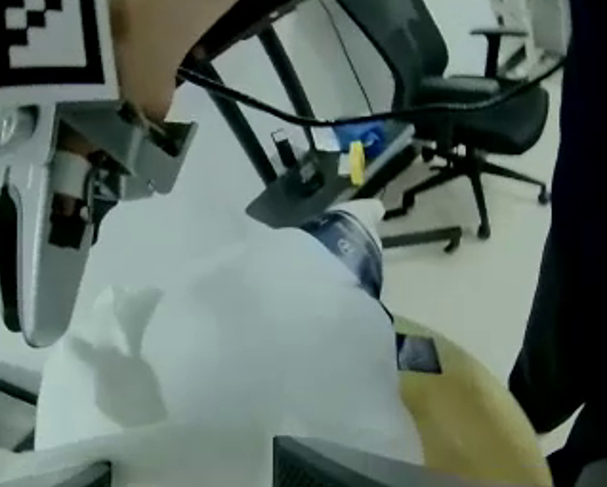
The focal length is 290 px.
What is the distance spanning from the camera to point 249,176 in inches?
44.09

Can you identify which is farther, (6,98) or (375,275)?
(375,275)

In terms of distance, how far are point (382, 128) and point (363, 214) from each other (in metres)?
0.594

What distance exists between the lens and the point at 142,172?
0.542ft

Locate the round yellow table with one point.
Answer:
[481,409]

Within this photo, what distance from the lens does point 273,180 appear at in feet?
2.855

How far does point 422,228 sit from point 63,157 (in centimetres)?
143.8

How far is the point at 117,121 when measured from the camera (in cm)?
12.6

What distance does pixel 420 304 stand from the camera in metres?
1.128

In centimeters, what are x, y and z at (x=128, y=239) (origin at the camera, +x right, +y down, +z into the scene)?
(-60.5, -3.6, 90.5)

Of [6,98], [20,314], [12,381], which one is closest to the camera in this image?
[6,98]

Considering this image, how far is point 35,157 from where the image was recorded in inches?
3.73

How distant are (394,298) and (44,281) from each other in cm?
119.0

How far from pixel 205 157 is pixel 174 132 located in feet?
2.810

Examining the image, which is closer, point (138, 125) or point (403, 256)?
point (138, 125)

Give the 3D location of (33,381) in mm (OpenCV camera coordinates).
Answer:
(-1172, 590, 800)

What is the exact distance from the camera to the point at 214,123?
96.3 cm

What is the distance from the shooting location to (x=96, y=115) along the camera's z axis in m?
0.114
